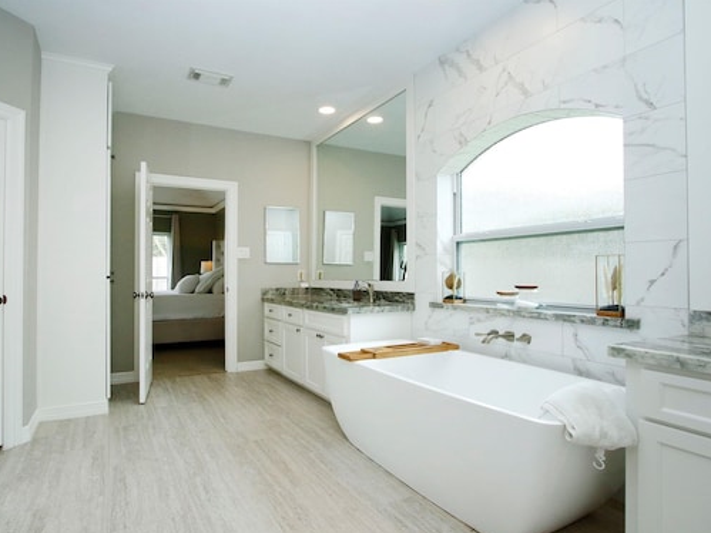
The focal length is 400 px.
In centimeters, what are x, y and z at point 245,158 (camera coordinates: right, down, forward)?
(-125, -121, 440)

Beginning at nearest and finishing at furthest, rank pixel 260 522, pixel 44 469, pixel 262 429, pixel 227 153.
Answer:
1. pixel 260 522
2. pixel 44 469
3. pixel 262 429
4. pixel 227 153

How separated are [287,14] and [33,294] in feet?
8.25

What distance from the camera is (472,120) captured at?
271 cm

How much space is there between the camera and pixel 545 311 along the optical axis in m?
2.28

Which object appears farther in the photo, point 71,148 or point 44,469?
point 71,148

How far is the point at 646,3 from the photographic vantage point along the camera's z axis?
1.88 m

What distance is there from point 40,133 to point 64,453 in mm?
2179

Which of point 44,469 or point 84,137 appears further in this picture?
point 84,137

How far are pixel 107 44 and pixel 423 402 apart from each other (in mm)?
3114

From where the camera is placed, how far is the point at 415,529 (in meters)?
1.65

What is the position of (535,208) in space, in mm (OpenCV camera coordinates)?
(1114, -362, 2595)

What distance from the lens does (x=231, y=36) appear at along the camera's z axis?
2.65 metres

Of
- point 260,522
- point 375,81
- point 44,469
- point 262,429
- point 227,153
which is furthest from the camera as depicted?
point 227,153

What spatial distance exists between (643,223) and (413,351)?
4.37ft

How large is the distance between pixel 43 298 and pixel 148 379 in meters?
1.14

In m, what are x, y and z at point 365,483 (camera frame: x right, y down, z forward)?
(0.04, 1.09, 2.01)

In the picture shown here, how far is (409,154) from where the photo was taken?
10.7 feet

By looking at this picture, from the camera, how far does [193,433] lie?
2563mm

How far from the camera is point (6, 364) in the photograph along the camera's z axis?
228 centimetres

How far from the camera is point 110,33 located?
2.56 meters

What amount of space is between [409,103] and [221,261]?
5.99 m

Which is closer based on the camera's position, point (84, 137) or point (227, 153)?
point (84, 137)
